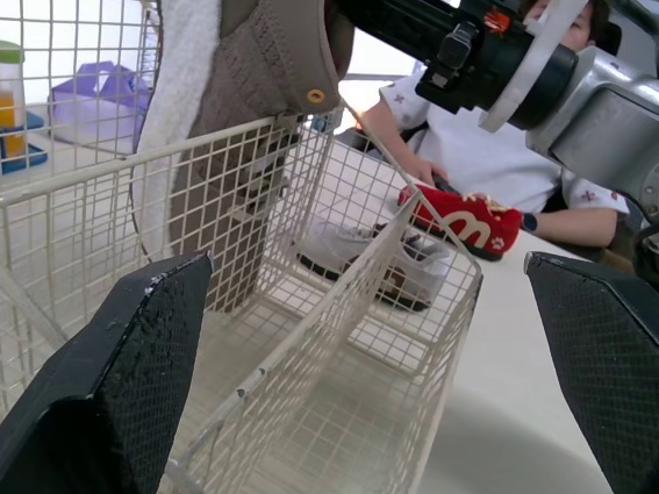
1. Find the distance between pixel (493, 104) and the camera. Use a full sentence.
The depth of pixel (493, 104) is 9.0 inches.
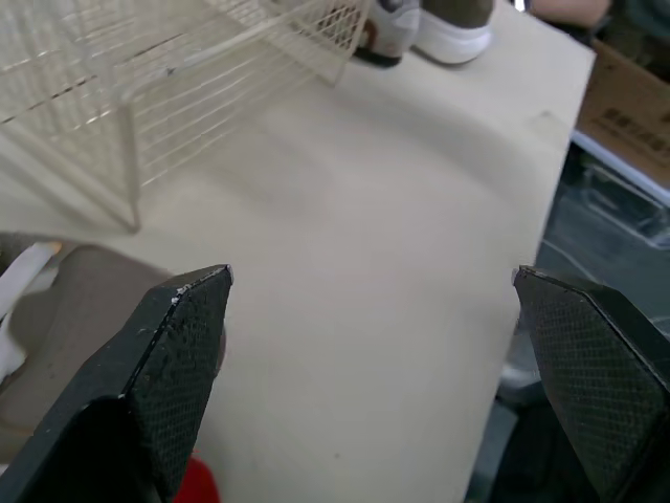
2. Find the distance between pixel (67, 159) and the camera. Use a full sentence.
The depth of pixel (67, 159) is 11.0 inches.
